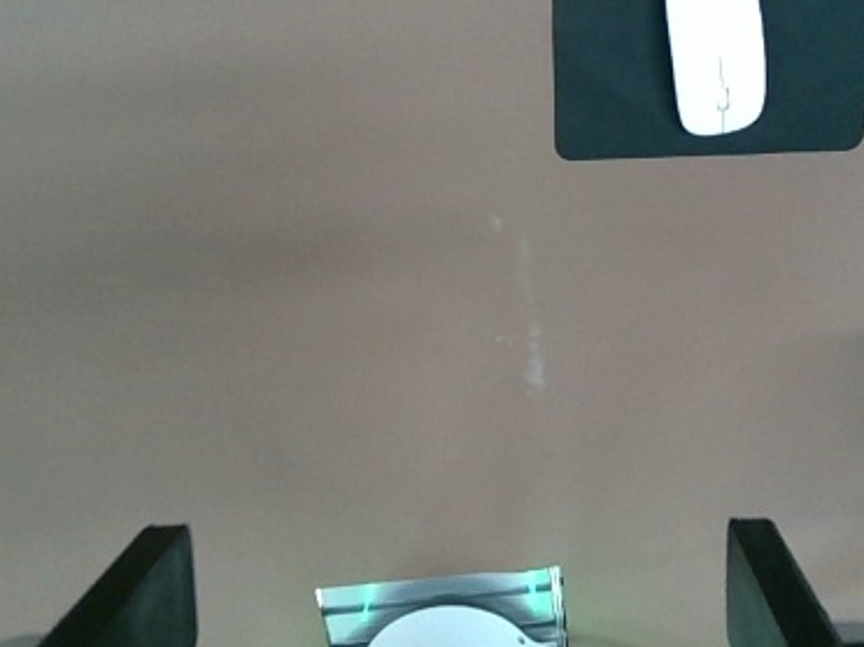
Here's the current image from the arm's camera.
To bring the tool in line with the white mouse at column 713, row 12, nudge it right.
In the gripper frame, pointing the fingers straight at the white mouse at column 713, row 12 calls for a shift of 13cm right and 14cm up.
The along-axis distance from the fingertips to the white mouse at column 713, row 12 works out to 40cm.
